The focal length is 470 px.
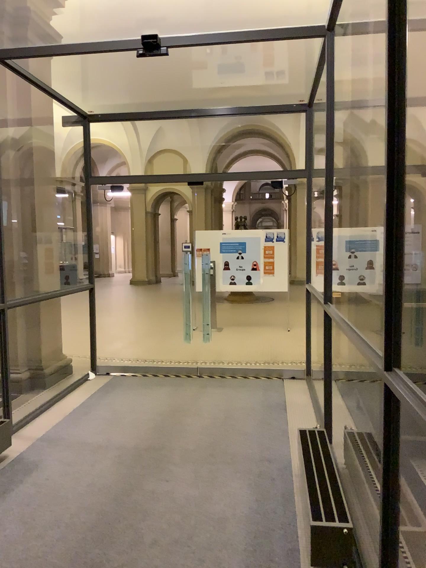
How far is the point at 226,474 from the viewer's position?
3273mm

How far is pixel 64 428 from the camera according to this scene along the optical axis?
4125 mm

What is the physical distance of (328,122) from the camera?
11.7 ft

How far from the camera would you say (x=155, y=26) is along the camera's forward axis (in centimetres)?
355

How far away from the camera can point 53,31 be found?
3.55 metres

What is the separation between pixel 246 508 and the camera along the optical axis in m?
2.86

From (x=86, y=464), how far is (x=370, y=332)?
7.61 feet

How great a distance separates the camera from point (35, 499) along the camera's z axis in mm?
2996

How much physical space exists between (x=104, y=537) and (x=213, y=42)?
3.52 m

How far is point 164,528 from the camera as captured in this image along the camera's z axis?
2.68 m

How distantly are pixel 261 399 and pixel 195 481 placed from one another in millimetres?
1763

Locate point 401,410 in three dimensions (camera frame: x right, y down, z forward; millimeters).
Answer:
(702, 491, 1745)

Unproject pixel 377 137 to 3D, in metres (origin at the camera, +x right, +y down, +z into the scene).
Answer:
(1.75, -1.48, 4.99)

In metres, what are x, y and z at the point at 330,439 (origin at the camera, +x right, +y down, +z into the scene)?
(0.79, 1.08, 3.15)

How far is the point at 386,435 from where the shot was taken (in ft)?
5.81
